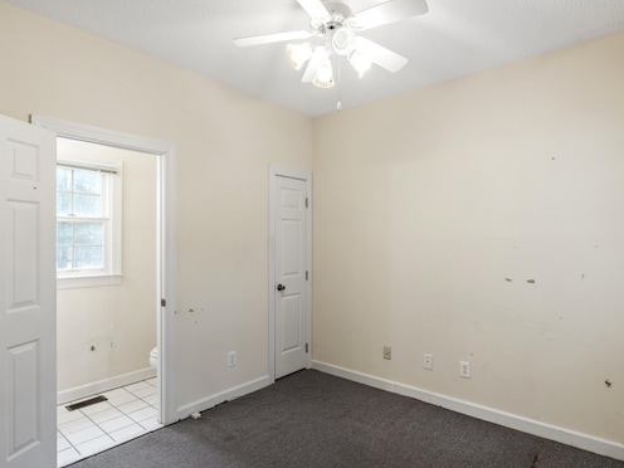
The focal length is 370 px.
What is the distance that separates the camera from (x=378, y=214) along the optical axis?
11.5 feet

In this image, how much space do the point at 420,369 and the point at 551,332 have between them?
42.8 inches

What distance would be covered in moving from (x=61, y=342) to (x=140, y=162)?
1.77 meters

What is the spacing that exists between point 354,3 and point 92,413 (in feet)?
11.5

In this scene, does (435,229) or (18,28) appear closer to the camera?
(18,28)

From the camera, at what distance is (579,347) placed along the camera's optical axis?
2.43 meters

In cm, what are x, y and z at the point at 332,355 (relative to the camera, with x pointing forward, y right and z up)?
(384, 22, -125)

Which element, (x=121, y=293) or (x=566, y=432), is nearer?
(x=566, y=432)

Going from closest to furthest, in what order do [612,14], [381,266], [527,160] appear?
[612,14] < [527,160] < [381,266]

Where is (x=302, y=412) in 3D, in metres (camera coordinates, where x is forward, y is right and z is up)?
(2.99, -0.07, -1.42)

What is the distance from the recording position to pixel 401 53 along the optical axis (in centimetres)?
262

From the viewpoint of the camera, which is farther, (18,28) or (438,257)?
(438,257)

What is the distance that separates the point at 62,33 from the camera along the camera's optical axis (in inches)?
91.8

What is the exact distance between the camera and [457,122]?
299cm

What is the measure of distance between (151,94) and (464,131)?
2390mm

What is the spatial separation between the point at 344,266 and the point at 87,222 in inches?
97.1

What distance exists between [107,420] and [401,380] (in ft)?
7.92

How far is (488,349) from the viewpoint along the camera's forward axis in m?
2.82

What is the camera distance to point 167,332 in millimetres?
2804

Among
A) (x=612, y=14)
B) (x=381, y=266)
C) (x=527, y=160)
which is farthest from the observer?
(x=381, y=266)

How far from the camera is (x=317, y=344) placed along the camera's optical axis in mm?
3974

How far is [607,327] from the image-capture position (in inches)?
92.0

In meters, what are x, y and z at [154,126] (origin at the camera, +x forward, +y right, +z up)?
(2.76, -1.14, 0.78)
